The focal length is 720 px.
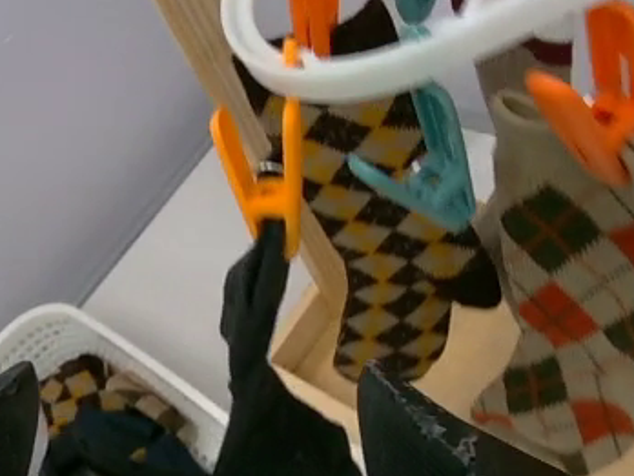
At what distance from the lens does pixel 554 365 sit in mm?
331

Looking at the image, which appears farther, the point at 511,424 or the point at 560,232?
the point at 511,424

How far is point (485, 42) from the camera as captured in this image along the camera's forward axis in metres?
0.174

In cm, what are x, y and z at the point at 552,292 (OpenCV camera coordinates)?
(8.9, 2.1, 28.7)

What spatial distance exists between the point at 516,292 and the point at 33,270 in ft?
2.225

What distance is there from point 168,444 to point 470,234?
1.374ft

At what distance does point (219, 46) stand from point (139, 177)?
51.3cm

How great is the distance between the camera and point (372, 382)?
0.136m

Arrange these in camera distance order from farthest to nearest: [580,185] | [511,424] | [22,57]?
[22,57], [511,424], [580,185]

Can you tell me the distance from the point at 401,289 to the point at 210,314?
0.431 m

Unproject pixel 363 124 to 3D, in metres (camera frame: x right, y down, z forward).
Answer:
(0.016, -0.042, 0.274)

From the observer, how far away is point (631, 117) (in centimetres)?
20.6

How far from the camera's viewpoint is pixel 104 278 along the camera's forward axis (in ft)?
2.825

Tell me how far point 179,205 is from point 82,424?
0.996ft

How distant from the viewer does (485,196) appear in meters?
0.729

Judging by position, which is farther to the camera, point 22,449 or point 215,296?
point 215,296

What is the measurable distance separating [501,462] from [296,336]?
0.562 m

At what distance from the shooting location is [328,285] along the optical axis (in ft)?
2.113

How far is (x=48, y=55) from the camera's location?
75.7 cm

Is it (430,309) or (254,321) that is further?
(430,309)

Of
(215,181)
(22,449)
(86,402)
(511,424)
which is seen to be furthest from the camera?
(215,181)

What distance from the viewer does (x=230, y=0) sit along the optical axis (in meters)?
0.235

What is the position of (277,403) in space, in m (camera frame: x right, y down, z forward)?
(-0.018, 0.074, 0.316)
